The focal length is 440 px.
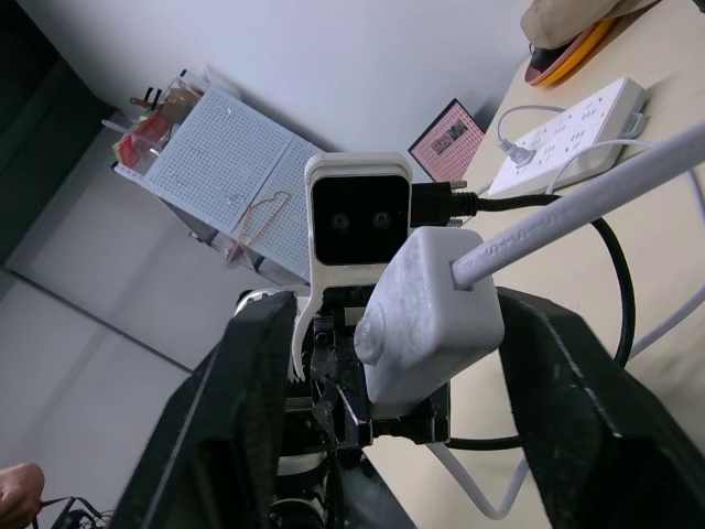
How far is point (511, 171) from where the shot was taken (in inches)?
22.06

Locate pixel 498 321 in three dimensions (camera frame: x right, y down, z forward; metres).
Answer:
(0.027, 0.010, 0.077)

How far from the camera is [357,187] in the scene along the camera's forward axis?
17.7 cm

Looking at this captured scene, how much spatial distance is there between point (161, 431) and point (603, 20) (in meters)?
0.728

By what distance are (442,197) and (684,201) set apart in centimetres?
21.0

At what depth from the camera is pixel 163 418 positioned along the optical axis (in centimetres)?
6.5

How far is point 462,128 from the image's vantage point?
1.067 meters

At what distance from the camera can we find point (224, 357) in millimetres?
69

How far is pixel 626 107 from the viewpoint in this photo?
38.4 centimetres

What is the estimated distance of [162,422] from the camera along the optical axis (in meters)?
0.065

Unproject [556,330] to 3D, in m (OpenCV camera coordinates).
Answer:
(0.035, 0.011, 0.072)

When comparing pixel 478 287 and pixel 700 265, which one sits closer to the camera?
pixel 478 287

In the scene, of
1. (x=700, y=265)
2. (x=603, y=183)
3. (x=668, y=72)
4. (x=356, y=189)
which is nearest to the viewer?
(x=603, y=183)

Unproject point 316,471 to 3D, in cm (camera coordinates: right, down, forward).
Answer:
(-2.0, 13.7, 28.6)

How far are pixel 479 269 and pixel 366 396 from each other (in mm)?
62

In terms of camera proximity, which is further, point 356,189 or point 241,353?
point 356,189

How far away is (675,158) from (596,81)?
22.64 inches

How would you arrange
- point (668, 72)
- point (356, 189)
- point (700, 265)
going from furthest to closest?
point (668, 72)
point (700, 265)
point (356, 189)

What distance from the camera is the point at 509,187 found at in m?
0.526

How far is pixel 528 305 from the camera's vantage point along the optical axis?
79 millimetres

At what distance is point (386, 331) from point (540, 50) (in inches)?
29.05

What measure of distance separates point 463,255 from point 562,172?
404 millimetres
